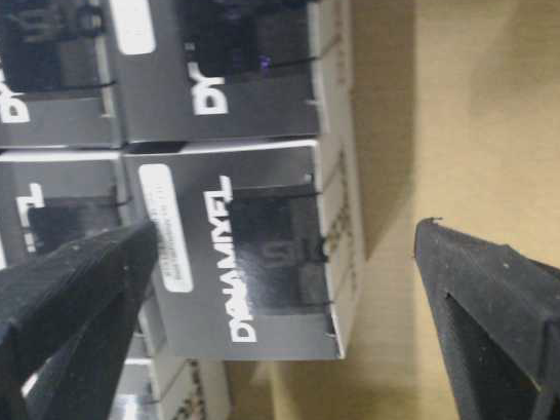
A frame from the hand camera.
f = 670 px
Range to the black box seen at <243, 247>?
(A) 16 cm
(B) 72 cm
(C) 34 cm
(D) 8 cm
A
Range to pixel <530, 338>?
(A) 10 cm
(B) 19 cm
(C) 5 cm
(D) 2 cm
A
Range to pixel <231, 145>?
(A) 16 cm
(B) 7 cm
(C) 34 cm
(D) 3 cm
A
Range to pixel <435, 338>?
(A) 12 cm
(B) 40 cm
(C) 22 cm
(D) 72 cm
C
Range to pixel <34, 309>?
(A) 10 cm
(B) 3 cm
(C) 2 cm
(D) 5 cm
A
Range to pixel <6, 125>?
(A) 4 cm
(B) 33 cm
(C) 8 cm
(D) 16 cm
D
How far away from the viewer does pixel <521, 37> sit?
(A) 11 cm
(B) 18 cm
B
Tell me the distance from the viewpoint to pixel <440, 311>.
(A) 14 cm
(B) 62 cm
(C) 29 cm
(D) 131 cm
A
